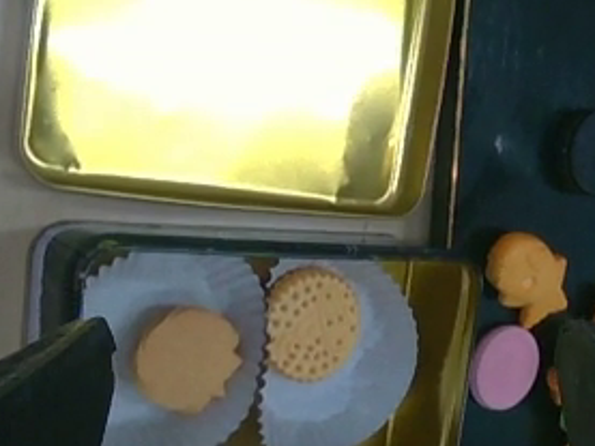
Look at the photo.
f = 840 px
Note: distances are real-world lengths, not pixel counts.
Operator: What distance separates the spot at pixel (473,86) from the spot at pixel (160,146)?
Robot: Somewhere around 6.2 inches.
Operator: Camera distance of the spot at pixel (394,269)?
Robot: Close to 14.0 inches.
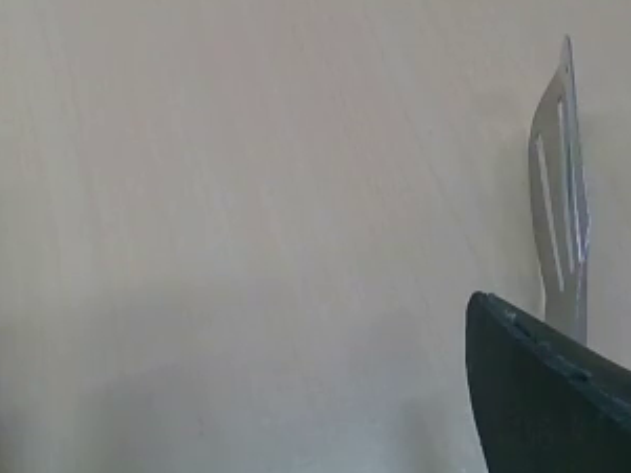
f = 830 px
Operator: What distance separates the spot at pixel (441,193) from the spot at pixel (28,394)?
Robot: Somewhere around 4.4 inches.
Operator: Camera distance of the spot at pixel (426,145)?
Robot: Close to 8.7 inches.
